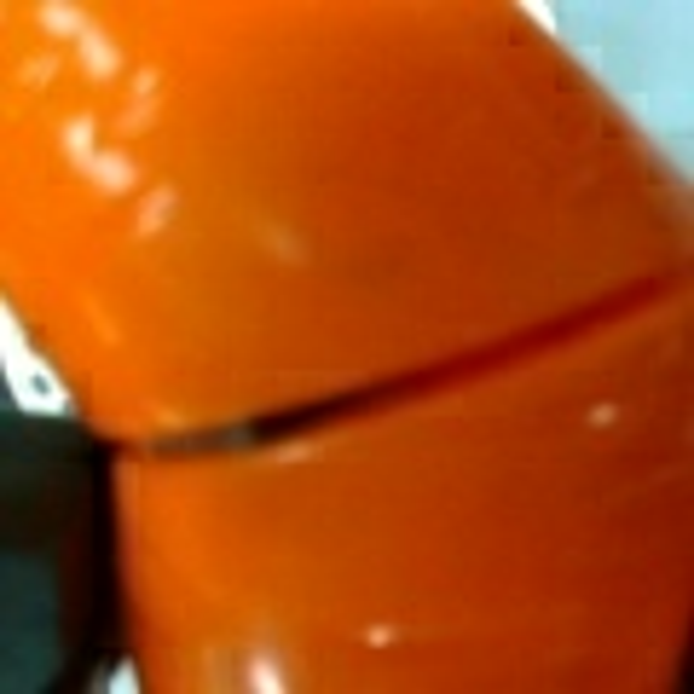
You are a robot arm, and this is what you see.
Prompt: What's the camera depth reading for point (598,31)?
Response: approx. 26.7 centimetres

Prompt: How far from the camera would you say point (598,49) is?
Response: approx. 26.9 centimetres

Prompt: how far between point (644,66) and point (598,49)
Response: approx. 1.5 centimetres

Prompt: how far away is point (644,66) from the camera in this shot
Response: approx. 27.0 centimetres

